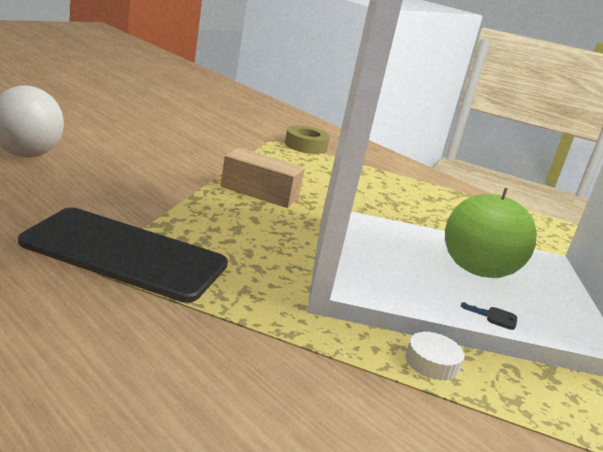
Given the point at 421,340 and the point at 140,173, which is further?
the point at 140,173

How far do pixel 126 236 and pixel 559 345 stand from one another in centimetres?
34.7

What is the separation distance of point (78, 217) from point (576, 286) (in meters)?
0.441

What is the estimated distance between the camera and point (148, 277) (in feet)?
1.604

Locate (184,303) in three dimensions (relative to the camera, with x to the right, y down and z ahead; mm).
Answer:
(-86, 57, 481)

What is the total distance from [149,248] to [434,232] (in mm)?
282

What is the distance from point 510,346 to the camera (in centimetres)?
49.9

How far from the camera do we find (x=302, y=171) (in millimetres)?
685

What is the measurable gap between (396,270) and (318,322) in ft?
0.331

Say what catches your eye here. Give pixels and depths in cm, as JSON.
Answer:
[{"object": "ball", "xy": [25, 121], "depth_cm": 62.8}, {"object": "key", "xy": [495, 315], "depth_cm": 51.6}, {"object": "block", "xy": [262, 177], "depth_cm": 67.1}, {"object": "cap", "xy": [434, 356], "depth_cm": 45.9}]

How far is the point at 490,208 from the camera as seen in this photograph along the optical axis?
1.805ft

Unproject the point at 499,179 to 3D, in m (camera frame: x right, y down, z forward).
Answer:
(0.573, -0.135, 1.944)

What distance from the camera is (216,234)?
59.1 cm

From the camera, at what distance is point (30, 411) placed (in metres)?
0.358

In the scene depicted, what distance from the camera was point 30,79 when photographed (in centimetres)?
92.0

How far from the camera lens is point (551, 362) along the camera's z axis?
1.646 feet
